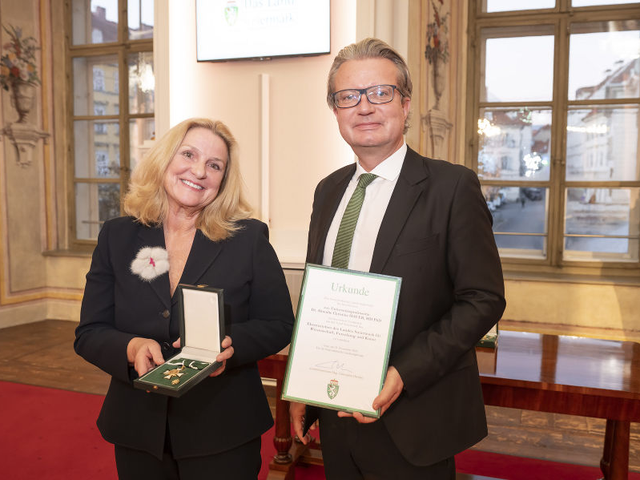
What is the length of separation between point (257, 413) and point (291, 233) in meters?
2.78

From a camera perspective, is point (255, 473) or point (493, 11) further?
point (493, 11)

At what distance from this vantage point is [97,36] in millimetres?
6425

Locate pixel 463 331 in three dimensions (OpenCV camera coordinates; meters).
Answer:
(0.32, 0.21, 1.18)

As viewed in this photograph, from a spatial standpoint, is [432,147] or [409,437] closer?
[409,437]

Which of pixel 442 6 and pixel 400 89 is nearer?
pixel 400 89

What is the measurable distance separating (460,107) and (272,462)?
3955 mm

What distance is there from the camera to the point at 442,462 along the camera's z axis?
50.5 inches

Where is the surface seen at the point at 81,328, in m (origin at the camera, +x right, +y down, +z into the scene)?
(-0.65, 0.24, 1.46)

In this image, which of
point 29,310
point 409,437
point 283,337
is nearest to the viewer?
point 409,437

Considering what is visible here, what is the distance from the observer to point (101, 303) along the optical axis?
1466 millimetres

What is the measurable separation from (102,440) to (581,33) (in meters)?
5.26

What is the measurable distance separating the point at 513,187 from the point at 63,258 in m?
5.17

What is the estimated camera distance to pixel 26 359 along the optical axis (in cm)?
478

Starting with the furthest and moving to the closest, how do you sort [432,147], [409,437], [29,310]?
[29,310] → [432,147] → [409,437]

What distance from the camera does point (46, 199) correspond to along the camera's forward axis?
251 inches

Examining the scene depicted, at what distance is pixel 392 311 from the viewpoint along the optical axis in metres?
1.15

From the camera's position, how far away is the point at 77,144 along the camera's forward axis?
21.6 ft

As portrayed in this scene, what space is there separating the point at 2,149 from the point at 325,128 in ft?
12.8

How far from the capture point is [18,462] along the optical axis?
2.91 metres

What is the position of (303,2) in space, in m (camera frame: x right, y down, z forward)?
(-0.12, -1.78, 3.95)

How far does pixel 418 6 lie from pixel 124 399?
4.33 meters

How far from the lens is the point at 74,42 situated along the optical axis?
6486 mm
